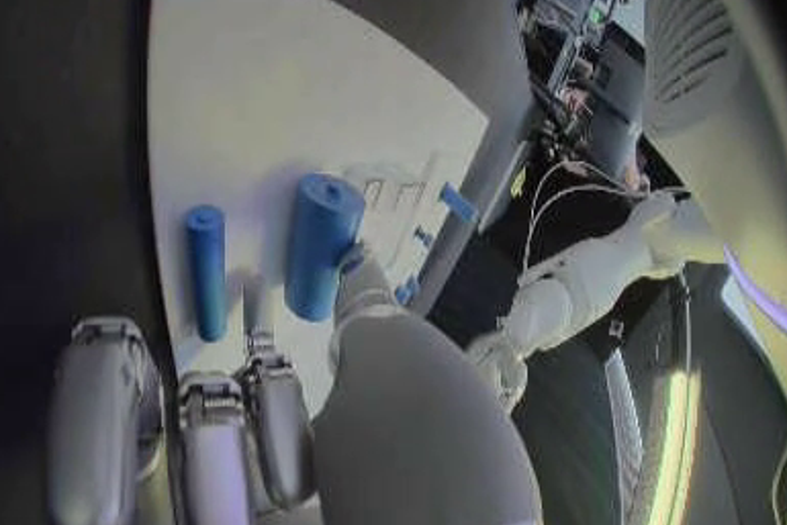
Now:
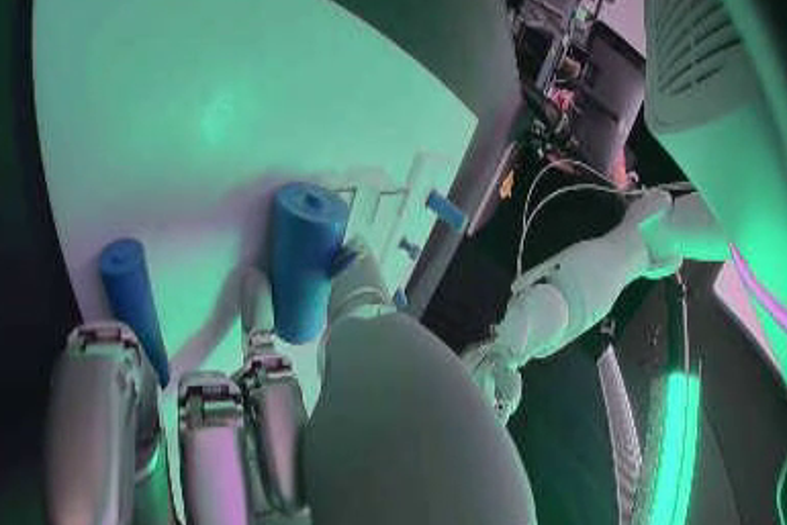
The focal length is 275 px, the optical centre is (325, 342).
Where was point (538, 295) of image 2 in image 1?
[543, 289]
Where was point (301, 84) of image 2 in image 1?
[344, 92]
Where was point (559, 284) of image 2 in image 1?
[563, 280]
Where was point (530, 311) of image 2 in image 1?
[535, 305]
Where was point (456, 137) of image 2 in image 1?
[469, 137]
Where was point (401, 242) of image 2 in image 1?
[417, 231]
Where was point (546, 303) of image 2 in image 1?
[551, 297]
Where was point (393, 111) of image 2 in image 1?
[414, 114]
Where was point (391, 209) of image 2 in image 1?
[409, 200]
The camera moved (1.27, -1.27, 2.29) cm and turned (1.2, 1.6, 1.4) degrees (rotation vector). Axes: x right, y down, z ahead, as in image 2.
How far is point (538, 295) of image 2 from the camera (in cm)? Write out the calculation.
In image 1: (543, 289)
Lens distortion: too large to triangulate
Estimated depth ≈ 34.4 cm
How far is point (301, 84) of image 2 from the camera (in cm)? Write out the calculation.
In image 1: (344, 92)
Lens distortion: too large to triangulate
Estimated depth ≈ 8.7 cm
